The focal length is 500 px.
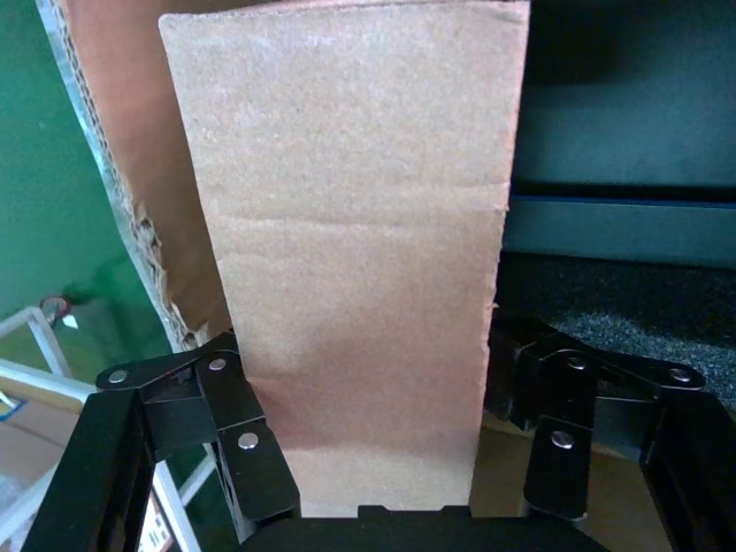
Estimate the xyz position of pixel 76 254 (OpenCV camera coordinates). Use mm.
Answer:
(-1020, -74, 1698)

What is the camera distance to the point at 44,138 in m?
1.451

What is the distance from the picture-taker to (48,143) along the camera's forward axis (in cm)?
145.5

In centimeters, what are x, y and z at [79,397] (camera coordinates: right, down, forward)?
(-69.8, 29.4, 117.0)

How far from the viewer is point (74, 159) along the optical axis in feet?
4.773

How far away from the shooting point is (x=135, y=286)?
169.1cm

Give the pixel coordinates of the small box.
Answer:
[365,230]

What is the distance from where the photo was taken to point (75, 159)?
1455mm

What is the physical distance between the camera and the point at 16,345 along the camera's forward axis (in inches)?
73.59

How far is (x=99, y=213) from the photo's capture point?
1545 millimetres

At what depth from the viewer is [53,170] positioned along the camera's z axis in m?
1.511
